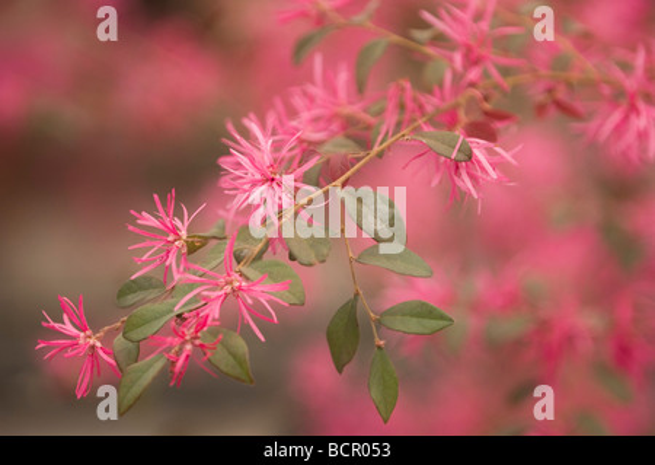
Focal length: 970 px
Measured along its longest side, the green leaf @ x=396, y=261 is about 29 mm.
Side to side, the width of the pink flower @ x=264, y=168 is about 40 mm.
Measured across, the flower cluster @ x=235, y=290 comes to 38 mm.
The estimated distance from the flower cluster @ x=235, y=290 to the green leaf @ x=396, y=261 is 69 mm.
